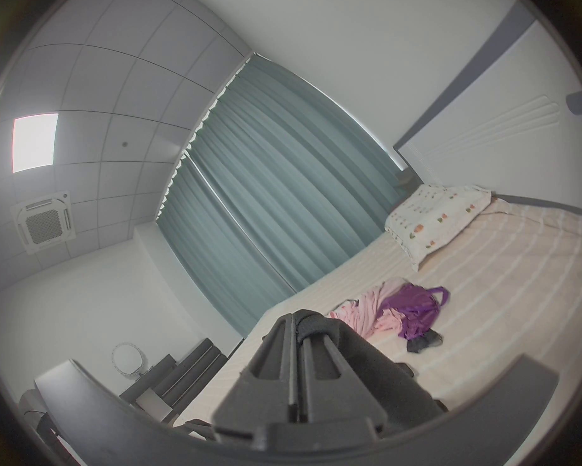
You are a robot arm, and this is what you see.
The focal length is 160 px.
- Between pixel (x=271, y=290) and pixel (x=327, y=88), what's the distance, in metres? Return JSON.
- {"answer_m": 2.29}
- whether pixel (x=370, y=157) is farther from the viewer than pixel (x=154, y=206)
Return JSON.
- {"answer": false}
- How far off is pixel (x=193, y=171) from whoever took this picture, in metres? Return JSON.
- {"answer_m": 2.06}
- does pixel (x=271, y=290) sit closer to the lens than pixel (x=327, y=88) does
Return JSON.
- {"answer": false}
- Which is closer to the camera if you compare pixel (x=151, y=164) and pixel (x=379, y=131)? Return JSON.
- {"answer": "pixel (x=379, y=131)"}
